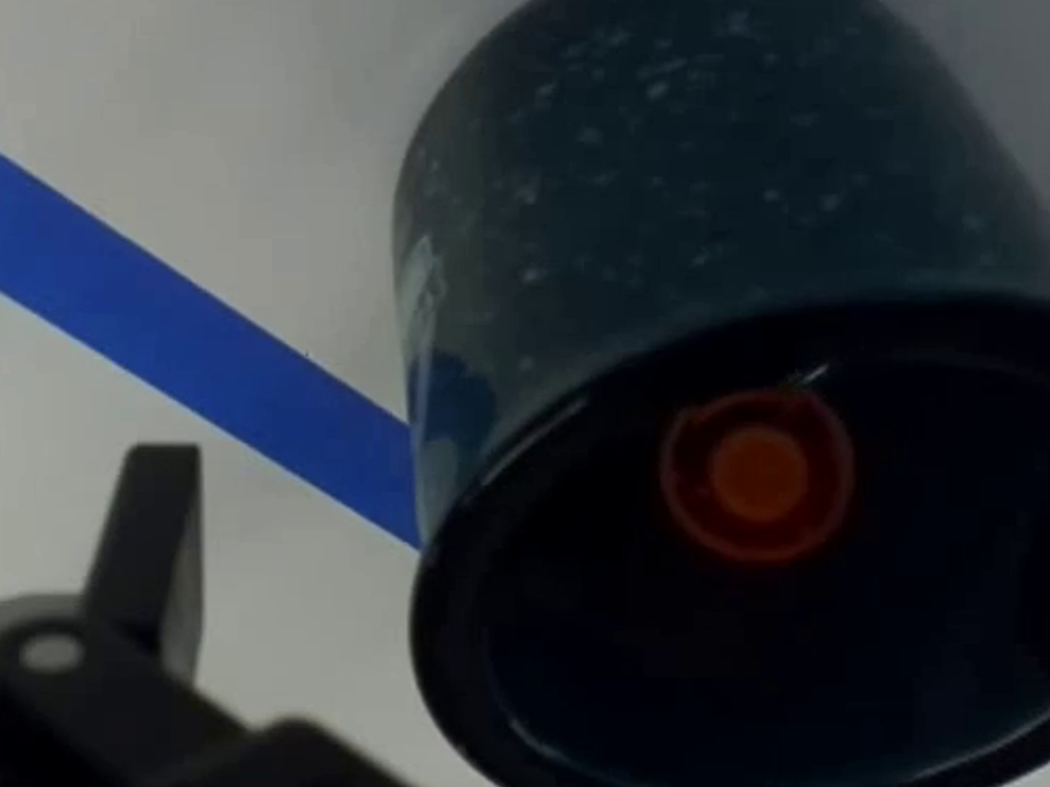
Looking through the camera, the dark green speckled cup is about 7.3in away.
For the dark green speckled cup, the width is 3.9in.
